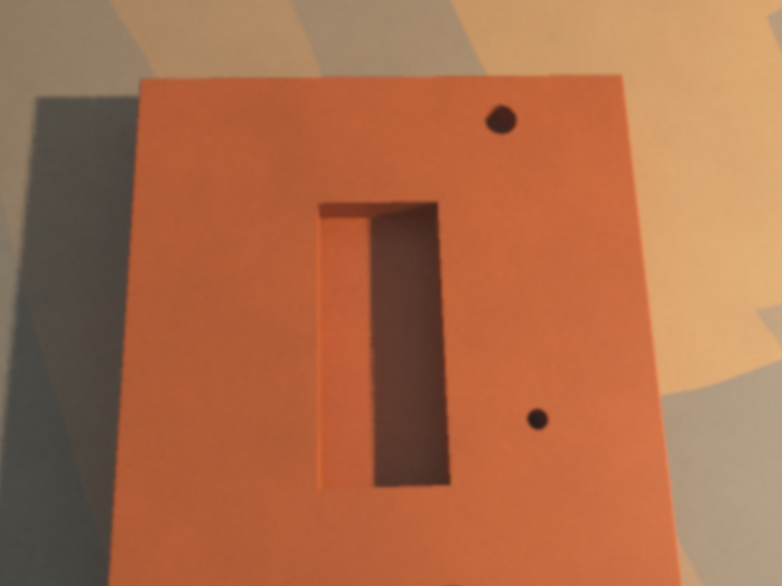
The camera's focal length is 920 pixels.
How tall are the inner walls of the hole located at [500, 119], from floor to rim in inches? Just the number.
0.4
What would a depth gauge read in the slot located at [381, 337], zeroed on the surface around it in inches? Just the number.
0.5
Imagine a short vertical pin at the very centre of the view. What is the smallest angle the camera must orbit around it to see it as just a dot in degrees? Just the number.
16
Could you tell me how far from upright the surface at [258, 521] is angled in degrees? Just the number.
90
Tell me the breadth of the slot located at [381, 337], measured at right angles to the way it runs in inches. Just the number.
1.4
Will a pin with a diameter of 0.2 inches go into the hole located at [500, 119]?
yes
